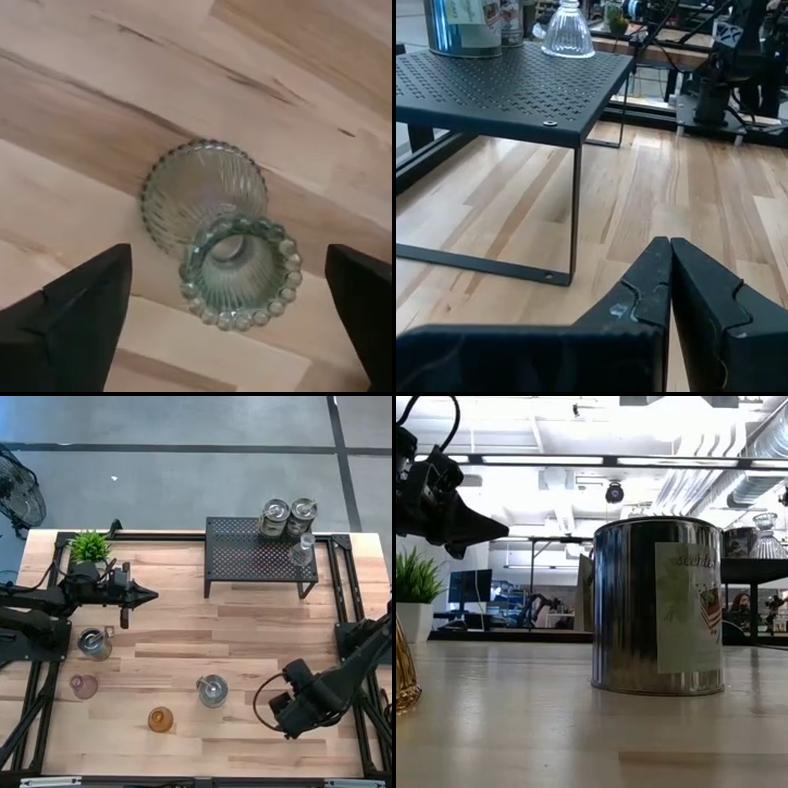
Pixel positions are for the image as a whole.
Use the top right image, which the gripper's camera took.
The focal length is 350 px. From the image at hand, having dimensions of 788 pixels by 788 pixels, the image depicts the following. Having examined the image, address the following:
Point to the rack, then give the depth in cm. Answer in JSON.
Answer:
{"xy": [472, 80], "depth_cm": 32.1}

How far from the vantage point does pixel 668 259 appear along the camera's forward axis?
0.283 feet

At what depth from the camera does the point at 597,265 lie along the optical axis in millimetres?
328

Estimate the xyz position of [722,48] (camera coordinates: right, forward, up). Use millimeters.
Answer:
(216, 557, 243)

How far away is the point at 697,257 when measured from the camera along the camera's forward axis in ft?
0.28

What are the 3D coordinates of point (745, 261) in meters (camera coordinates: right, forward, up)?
(0.157, 0.342, -0.066)

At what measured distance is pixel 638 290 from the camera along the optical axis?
0.07 metres

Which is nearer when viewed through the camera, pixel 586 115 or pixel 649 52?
pixel 586 115

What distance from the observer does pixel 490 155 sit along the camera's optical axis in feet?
1.68

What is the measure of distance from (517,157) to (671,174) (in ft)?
0.71

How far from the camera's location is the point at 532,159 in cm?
51.1

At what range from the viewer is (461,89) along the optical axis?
0.30 m

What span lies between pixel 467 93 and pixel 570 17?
215 mm

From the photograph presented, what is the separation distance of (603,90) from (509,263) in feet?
0.58

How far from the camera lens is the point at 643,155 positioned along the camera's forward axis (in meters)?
0.55

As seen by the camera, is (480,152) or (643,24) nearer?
(480,152)

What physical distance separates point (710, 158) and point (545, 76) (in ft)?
1.03

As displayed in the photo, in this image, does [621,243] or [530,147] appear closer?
[621,243]
